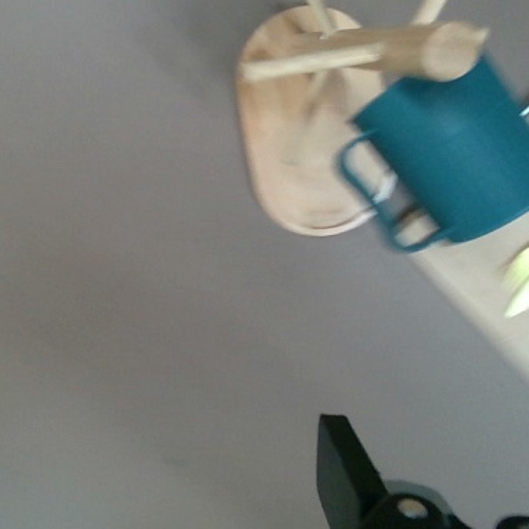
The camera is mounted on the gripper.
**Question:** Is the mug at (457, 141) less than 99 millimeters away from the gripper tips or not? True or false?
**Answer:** False.

